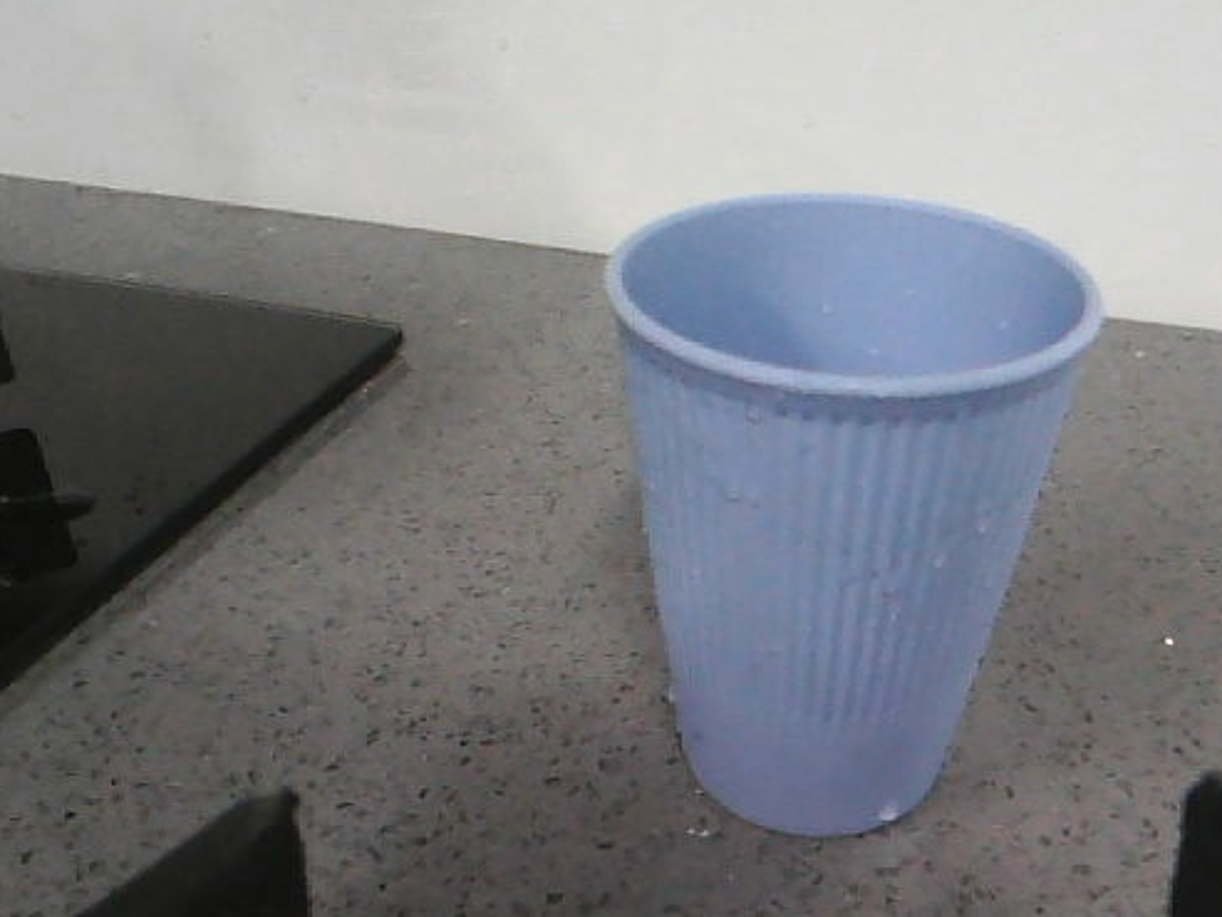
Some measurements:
* **the light-blue ribbed cup at pixel (901, 432) actual length:** 0.115 meters
* **the light-blue ribbed cup at pixel (901, 432) width:** 0.067 meters
* **the light-blue ribbed cup at pixel (901, 432) range from camera:** 0.170 meters
